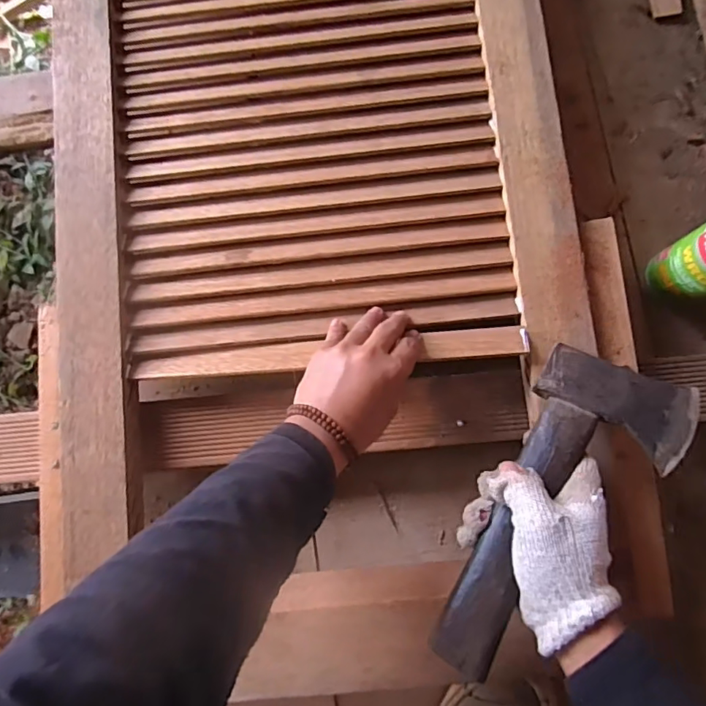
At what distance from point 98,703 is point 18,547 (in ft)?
1.468

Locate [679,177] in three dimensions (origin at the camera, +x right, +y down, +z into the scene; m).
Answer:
(0.359, -0.193, 0.567)

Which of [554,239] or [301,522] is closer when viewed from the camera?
[301,522]

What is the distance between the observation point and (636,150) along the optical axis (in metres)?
0.573

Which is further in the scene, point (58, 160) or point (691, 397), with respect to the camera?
point (58, 160)

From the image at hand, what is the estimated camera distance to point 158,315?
50.8cm

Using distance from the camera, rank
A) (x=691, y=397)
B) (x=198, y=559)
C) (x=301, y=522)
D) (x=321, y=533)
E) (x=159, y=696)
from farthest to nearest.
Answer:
(x=321, y=533) > (x=691, y=397) > (x=301, y=522) > (x=198, y=559) > (x=159, y=696)

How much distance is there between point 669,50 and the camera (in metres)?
0.590

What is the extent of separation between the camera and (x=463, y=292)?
499 millimetres

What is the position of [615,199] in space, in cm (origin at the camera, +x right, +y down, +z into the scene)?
(28.8, -16.9, 56.8)

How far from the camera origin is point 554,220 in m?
0.485

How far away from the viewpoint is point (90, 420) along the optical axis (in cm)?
48.4

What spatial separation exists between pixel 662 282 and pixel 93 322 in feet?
1.871

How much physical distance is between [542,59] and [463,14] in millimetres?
102

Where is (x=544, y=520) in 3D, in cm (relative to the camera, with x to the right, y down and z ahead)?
(13.3, 11.7, 35.8)

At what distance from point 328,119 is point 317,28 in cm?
10.8

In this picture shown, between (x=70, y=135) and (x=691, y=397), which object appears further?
(x=70, y=135)

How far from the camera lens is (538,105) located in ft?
1.643

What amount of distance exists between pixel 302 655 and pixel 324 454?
209 mm

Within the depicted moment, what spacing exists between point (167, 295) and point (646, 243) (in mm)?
510

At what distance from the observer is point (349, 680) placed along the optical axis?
446mm

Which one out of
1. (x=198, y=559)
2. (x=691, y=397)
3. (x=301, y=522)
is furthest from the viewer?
(x=691, y=397)

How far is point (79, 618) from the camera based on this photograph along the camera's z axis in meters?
0.239
